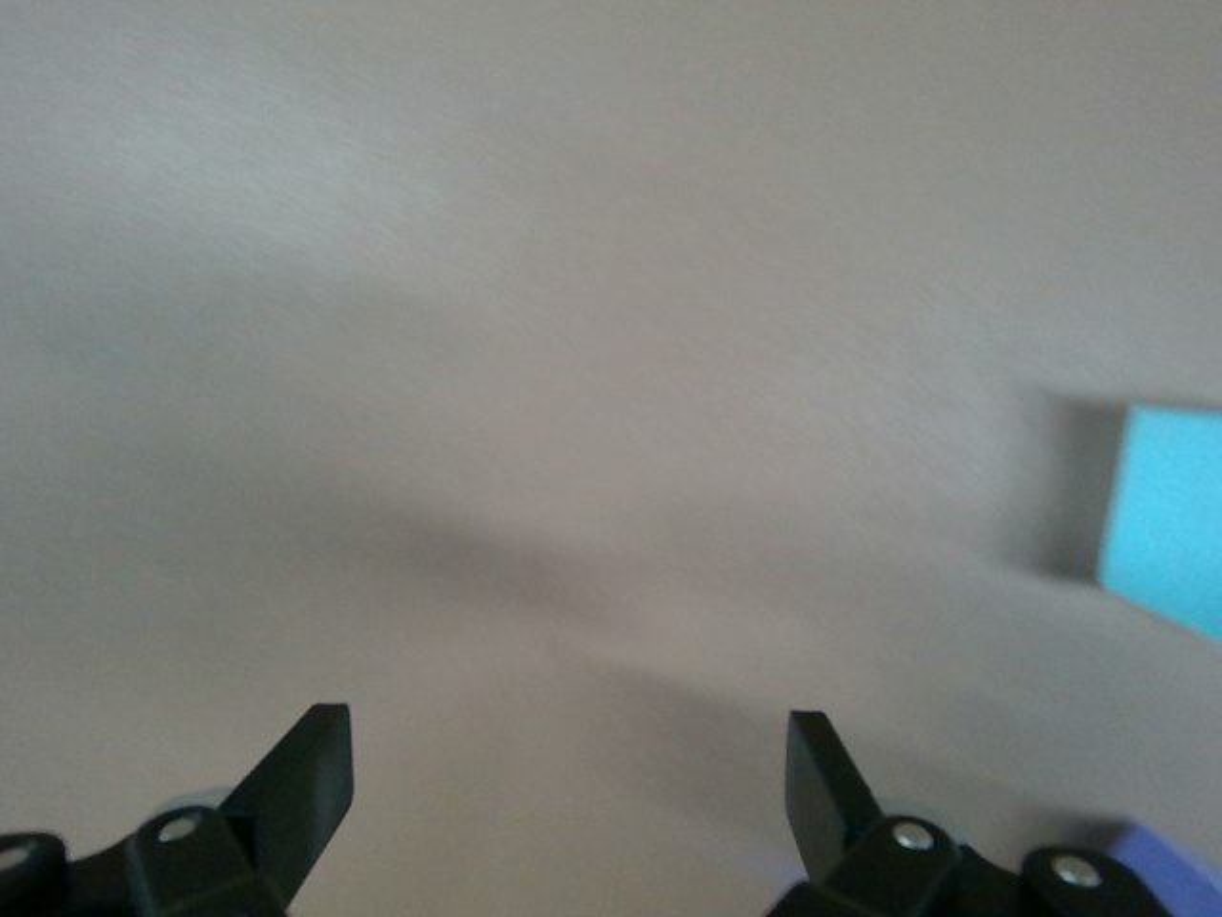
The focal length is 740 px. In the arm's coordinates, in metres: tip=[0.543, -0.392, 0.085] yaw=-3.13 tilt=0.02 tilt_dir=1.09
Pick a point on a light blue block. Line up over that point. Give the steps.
Light blue block: at (1163, 522)
Going straight down, the gripper lands at: (589, 620)
Offset right in the image ≈ 0.175 m
Offset up in the image ≈ 0.036 m
Image right, in the arm's axes = (cos(yaw), sin(yaw)) = (cos(-3.13), sin(-3.13)) = (-1.000, -0.012)
Image up, in the arm's axes = (-sin(yaw), cos(yaw)) = (0.012, -1.000)
Move = offset right * image right + offset up * image up = 0.175 * (-1.000, -0.012) + 0.036 * (0.012, -1.000) = (-0.175, -0.038) m
New position = tip + move = (0.543, -0.392) + (-0.175, -0.038) = (0.368, -0.430) m
Distance to move = sqrt((-0.175)^2 + (-0.038)^2) = 0.179 m
Lined up before moving (within 0.02 m)? 0.179 >= 0.02, so no
